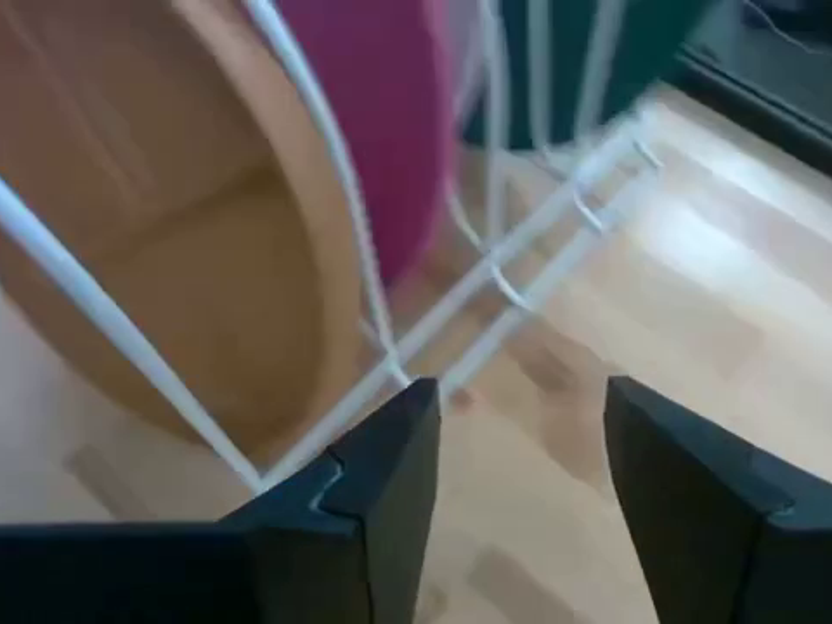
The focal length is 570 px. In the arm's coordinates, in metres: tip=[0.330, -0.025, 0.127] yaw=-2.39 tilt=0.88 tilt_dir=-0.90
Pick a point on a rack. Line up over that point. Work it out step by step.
Rack: pixel (503, 241)
Going straight down, the gripper lands at: (478, 527)
Offset right in the image ≈ 0.012 m
Offset up in the image ≈ 0.150 m
Image right, in the arm's axes = (cos(yaw), sin(yaw)) = (cos(-2.39), sin(-2.39)) = (-0.731, -0.683)
Image up, in the arm's axes = (-sin(yaw), cos(yaw)) = (0.683, -0.731)
Move = offset right × image right + offset up × image up = 0.012 × (-0.731, -0.683) + 0.150 × (0.683, -0.731) = (0.094, -0.118) m
New position = tip + move = (0.330, -0.025) + (0.094, -0.118) = (0.424, -0.143) m
Distance to move = √(0.094² + (-0.118)²) = 0.151 m
Already lined up (within 0.02 m)? 0.151 ≥ 0.02, so no
